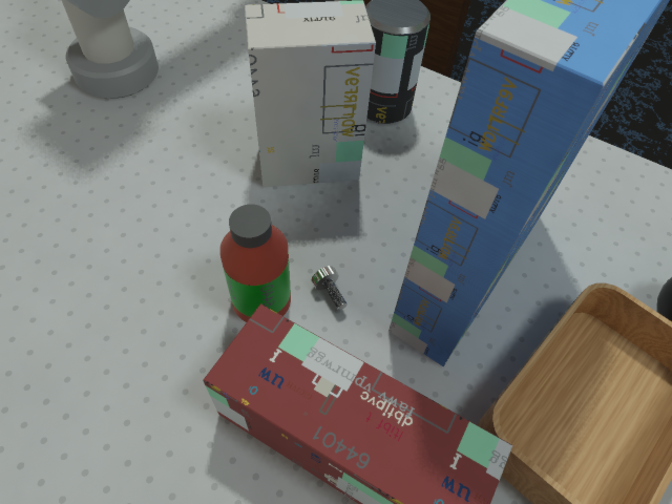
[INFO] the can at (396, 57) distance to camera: 0.529 m
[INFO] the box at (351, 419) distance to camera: 0.343 m
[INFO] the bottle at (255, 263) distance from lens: 0.389 m
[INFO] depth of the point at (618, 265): 0.514 m
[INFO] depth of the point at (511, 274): 0.502 m
